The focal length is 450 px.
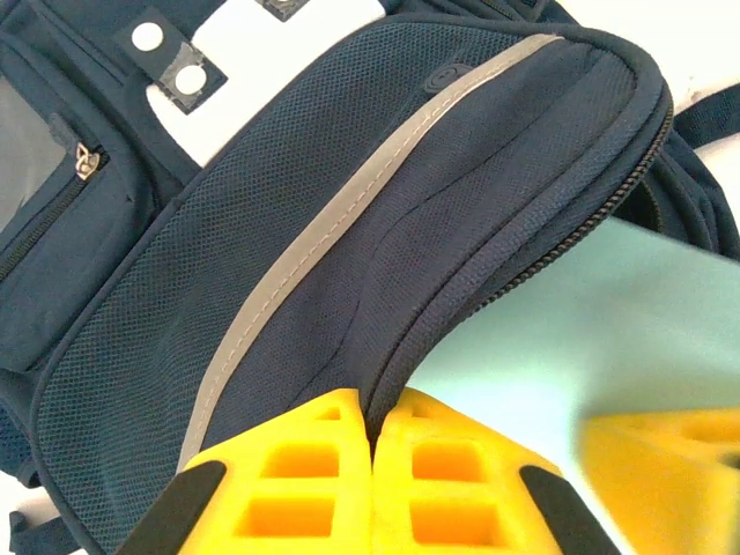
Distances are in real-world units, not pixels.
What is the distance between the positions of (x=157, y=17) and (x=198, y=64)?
1.01 inches

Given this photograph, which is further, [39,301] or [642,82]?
[39,301]

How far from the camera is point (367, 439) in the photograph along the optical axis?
7.1cm

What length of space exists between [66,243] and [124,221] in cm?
3.1

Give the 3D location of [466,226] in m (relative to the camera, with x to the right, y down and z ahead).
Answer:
(0.020, -0.010, 0.089)

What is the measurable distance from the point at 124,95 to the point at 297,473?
15.7cm

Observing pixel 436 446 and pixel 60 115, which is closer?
pixel 436 446

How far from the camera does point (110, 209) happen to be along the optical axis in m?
0.17

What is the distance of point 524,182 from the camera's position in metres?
0.09

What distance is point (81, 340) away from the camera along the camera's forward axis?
16.0 cm

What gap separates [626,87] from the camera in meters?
0.09

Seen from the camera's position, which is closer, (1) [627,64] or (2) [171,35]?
(1) [627,64]

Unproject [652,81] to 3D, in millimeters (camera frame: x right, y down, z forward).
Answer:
(53, -36, 83)

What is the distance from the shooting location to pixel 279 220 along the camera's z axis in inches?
5.85

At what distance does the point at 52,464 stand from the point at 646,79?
210mm

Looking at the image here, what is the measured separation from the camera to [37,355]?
176 millimetres

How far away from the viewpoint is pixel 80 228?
17.3 centimetres

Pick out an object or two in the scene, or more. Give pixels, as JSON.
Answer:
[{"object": "navy backpack", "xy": [288, 231]}]
